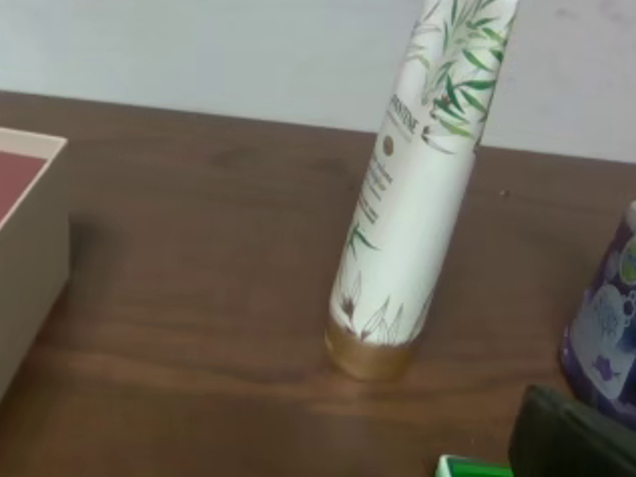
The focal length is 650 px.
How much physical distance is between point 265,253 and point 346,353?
107 mm

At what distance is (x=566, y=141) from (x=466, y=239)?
0.224m

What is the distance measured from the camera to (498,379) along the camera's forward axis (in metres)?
0.377

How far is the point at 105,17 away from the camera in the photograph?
543 millimetres

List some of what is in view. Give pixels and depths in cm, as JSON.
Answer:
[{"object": "white tube", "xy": [426, 167], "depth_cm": 28.5}]

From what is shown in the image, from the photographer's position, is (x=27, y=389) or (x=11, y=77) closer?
(x=27, y=389)

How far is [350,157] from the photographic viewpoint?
0.578 metres

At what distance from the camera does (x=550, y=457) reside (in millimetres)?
95

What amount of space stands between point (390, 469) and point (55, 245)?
197mm

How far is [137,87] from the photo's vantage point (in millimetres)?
582

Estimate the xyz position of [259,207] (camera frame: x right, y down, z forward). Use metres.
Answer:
(-0.044, -0.023, 0.477)

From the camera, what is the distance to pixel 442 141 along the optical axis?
277 mm

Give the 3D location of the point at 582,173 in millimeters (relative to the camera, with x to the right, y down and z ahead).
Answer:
(232, -60, 635)

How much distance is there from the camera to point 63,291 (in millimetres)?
357

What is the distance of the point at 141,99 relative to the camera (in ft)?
1.933

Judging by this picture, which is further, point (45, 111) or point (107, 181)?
point (45, 111)

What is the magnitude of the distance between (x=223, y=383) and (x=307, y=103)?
0.346m

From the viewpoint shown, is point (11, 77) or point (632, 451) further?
point (11, 77)
